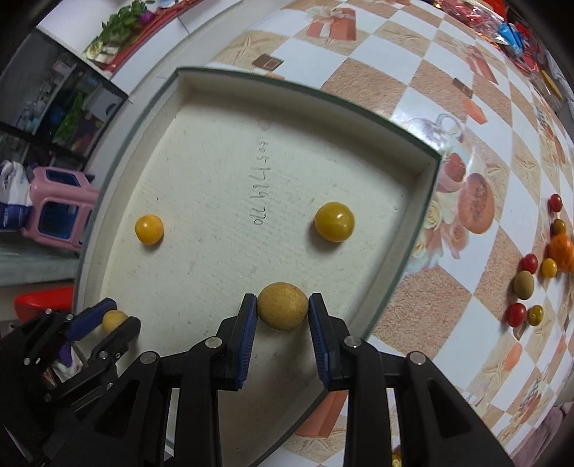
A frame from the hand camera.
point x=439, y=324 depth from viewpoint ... 12.2cm.
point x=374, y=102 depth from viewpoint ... 14.0cm.
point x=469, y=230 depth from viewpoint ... 12.2cm.
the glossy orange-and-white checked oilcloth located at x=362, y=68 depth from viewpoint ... 14.2cm.
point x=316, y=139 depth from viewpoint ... 13.8cm.
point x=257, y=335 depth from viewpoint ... 13.8cm.
